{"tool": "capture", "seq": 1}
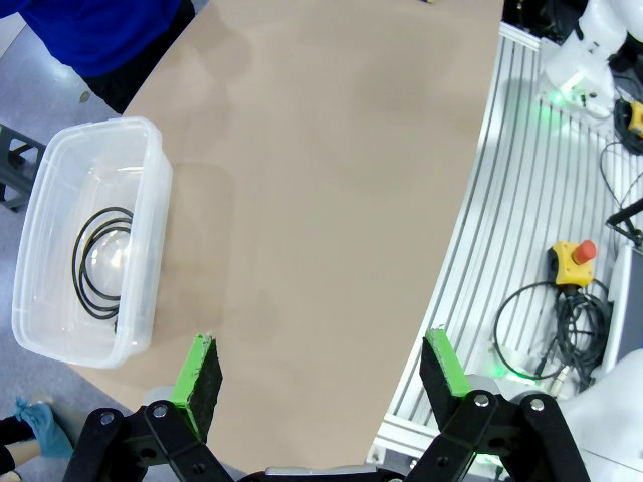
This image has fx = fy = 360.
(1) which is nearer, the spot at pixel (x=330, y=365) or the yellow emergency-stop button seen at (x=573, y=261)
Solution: The spot at pixel (x=330, y=365).
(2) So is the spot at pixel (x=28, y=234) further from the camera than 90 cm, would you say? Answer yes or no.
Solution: No.
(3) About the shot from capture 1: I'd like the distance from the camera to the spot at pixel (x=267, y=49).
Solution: 58.8 cm.
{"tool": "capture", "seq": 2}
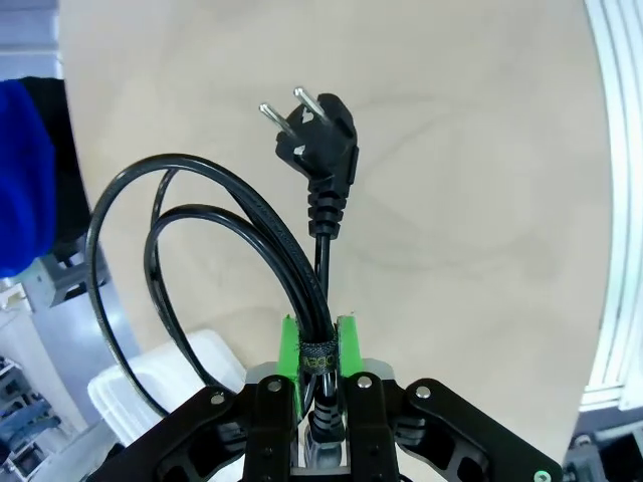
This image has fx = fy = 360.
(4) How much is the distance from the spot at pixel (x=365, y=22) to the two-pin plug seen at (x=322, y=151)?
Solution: 19.7 cm.
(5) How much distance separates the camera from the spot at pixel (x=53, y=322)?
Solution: 223.5 cm.
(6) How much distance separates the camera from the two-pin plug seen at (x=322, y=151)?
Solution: 14.3 cm.
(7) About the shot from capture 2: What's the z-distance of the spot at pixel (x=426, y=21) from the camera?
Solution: 25.0 cm.
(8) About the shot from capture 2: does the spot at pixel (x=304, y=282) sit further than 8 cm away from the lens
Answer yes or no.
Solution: Yes.
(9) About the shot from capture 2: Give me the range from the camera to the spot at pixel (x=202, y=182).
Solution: 36.3 cm.
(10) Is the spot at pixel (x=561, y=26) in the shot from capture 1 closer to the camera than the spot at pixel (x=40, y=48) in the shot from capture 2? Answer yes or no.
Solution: No.
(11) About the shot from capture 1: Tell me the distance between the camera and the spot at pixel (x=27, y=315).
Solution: 39.5 cm.
